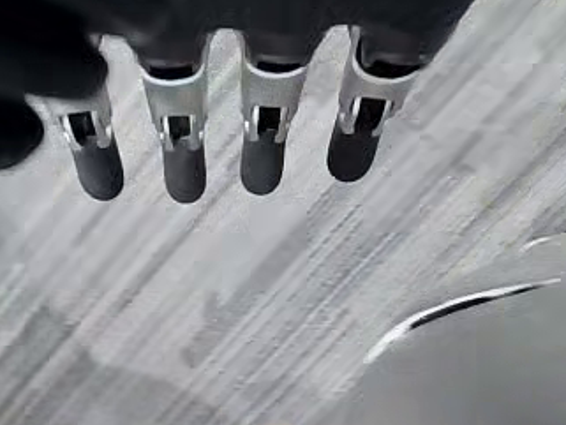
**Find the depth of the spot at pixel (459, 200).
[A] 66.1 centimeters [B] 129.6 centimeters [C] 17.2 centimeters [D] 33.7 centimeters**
[A]

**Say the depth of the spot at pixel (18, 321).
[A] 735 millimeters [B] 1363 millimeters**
[A]

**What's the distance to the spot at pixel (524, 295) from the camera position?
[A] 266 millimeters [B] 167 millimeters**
[B]

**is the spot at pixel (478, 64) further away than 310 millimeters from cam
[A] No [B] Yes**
[B]

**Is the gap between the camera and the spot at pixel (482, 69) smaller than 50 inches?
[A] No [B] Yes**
[B]

